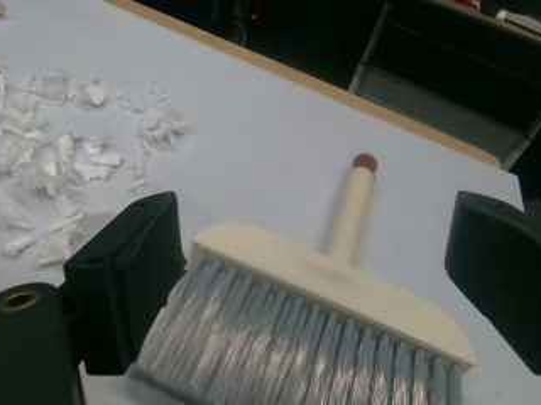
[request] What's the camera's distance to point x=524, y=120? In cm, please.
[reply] 143.8 cm.
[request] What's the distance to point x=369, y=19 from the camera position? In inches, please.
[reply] 60.3 in.
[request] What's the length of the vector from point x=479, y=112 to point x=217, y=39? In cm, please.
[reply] 134.4 cm.
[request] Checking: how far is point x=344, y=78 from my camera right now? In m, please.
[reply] 1.721 m.
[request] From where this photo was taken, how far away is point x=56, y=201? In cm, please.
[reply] 22.7 cm.
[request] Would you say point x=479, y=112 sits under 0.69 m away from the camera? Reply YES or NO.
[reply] NO.
